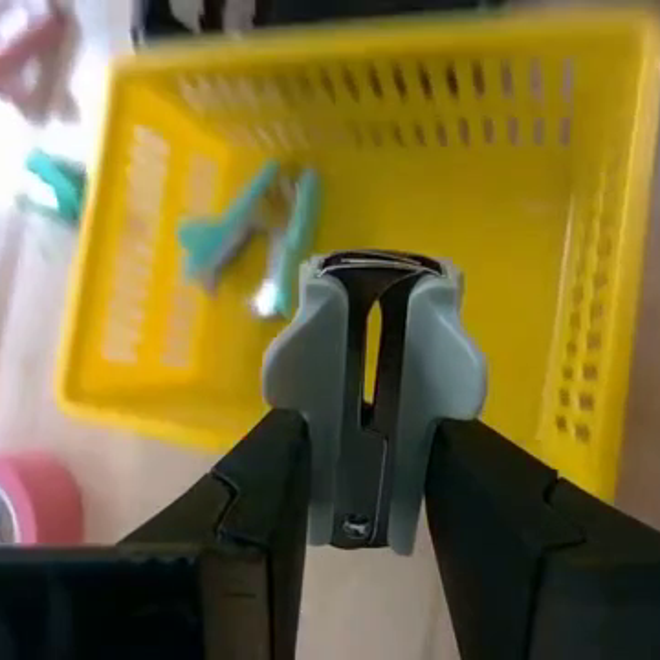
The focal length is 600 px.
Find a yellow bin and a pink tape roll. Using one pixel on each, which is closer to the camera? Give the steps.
Yellow bin: pixel (466, 121), depth ≈ 17.4 cm
Pink tape roll: pixel (6, 497), depth ≈ 23.1 cm
Depths: 17.4 < 23.1
Closer: yellow bin
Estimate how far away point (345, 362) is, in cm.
9.2
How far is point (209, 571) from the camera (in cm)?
4.4
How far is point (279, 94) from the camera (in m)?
0.178
